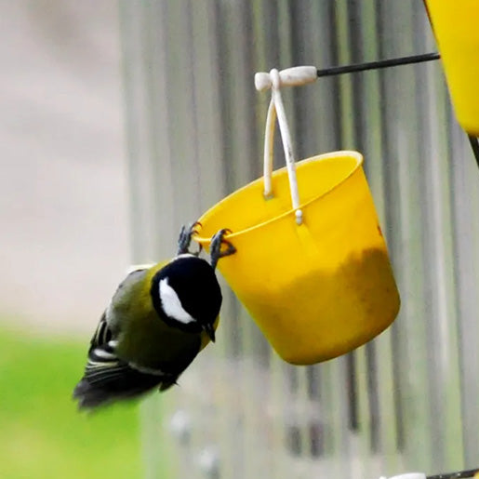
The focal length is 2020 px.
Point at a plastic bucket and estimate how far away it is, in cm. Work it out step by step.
Pixel: (308, 259)
Edge pixels: (278, 170), (343, 352)
Size in pixels = sqrt((343 - 278)**2 + (352 - 170)**2) = 193 px
True size ~ 9.5 cm
Depth = focal length * true size / size in pixels = 2020 * 9.5 / 193 = 99.4 cm
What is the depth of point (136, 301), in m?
1.34
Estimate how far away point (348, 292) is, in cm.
99.3
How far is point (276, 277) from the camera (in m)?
0.98
